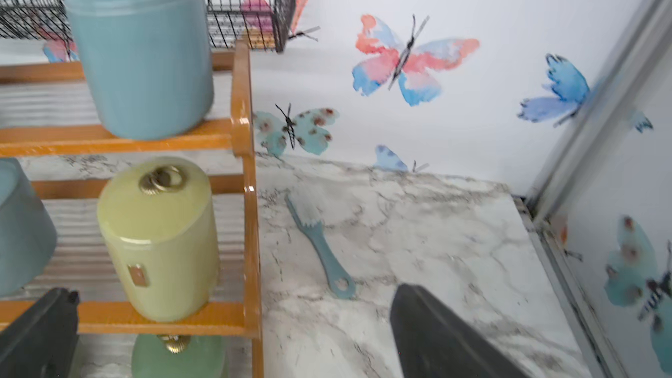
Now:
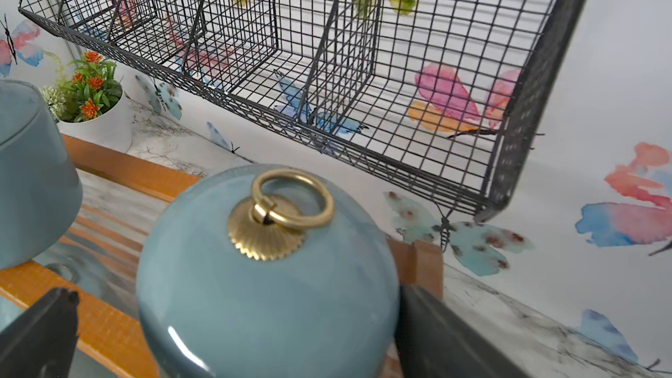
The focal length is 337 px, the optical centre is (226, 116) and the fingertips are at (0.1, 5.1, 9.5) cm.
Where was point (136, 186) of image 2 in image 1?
[36, 79]
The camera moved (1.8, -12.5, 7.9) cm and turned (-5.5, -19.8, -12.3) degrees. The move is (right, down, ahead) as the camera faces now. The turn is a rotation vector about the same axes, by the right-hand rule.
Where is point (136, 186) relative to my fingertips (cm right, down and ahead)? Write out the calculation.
In image 1: (36, 79)
Lens distortion: small
Without the rotation = (36, 79) rotated by (5.5, 19.8, 12.3) degrees = (180, 28)
Disparity in y = 28 - 186 = -158 px
Pixels from centre = 28 - 116 = -88 px
Depth = (focal length * move down - pixels from centre * move ahead) / disparity = (337 * (-12.5) - (-88) * 7.9) / (-158) = (-4212.5 - (-695.2)) / (-158) = -3517.3 / (-158) = 22.3 cm
Right of the camera ~ -5.9 cm
Down from the camera ~ 4.3 cm
From the fingertips = (right, down, depth) - fingertips = (-5.9, 4.3, 22.3) - (0.1, 5.1, 9.5) = (-6.0, -0.8, 12.8) cm
If I closed now, would that point be between the fingertips? no
